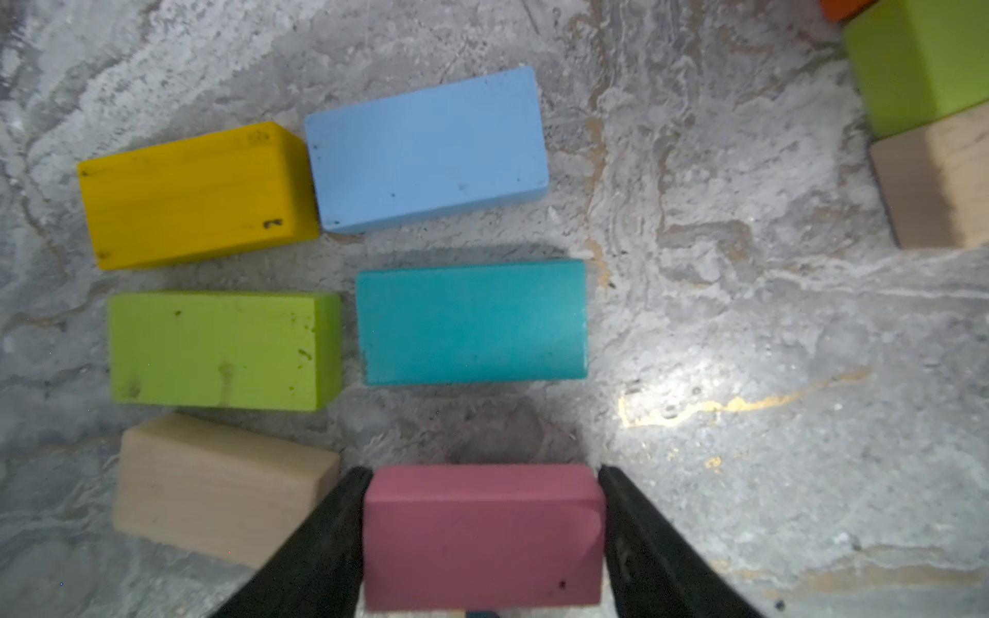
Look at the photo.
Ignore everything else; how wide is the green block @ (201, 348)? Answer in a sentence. In reality, the green block @ (201, 348) is 3.0 cm wide.
